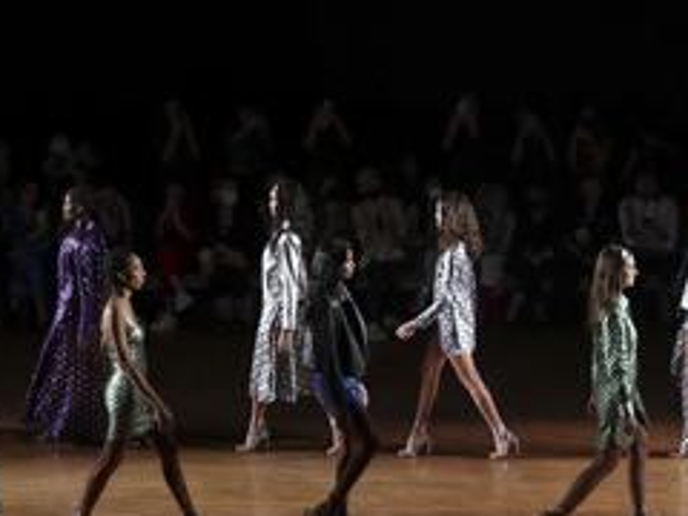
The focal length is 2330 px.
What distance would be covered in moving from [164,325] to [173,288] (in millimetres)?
477

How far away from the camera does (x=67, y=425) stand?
15.3 metres

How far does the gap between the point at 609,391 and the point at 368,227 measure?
10017 mm

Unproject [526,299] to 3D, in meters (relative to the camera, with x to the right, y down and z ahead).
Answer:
(1.72, 0.39, 22.02)

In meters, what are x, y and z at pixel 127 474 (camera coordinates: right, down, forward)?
(-1.34, 1.34, 14.45)

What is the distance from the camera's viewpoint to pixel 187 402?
17314 mm

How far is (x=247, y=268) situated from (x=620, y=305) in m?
10.3

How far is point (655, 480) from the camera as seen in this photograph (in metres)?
14.2

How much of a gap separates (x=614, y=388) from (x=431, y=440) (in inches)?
158

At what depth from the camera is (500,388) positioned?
58.9 ft

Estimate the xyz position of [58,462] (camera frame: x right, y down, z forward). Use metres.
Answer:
(-1.80, 1.30, 14.77)

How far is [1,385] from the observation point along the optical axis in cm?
1797

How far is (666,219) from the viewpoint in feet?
70.5

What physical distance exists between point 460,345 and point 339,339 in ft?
8.59

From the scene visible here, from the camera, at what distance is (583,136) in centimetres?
2277

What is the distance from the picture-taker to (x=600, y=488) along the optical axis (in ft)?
45.4

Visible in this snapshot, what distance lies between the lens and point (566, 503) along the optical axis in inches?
470
